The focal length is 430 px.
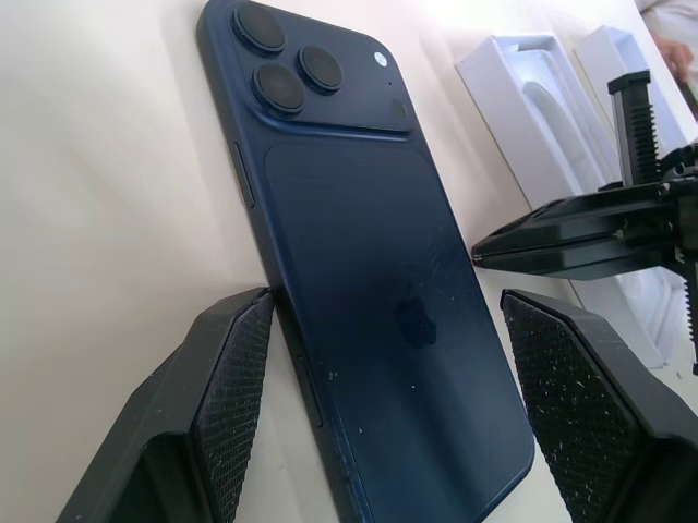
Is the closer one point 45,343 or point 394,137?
point 45,343

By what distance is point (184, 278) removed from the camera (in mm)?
92

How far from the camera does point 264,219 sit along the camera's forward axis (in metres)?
0.10

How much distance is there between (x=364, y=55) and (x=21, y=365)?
129 millimetres

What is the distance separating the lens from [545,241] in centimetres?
15.5

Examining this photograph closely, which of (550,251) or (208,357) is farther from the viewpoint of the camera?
(550,251)

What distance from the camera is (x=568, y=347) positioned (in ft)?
0.24

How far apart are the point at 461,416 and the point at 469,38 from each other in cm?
19.4

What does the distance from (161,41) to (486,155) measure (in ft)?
0.48

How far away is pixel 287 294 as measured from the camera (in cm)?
9.8

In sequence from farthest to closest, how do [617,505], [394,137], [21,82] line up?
1. [394,137]
2. [21,82]
3. [617,505]

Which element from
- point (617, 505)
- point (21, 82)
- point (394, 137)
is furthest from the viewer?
point (394, 137)

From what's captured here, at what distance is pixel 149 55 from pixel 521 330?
0.360 feet

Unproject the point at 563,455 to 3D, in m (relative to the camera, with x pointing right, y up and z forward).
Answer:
(0.038, -0.034, 0.076)

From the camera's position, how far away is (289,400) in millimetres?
99

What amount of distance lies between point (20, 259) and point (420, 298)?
3.72 inches

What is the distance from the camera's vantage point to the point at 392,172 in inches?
5.35

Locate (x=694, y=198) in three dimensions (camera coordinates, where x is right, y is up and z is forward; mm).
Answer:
(119, 23, 146)

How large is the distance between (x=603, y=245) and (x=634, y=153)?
0.04 meters

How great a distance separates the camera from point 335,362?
0.10 meters

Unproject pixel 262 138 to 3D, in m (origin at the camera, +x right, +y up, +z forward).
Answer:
(-0.021, 0.031, 0.106)

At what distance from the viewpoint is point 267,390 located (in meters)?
0.10

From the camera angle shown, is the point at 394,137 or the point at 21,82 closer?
the point at 21,82
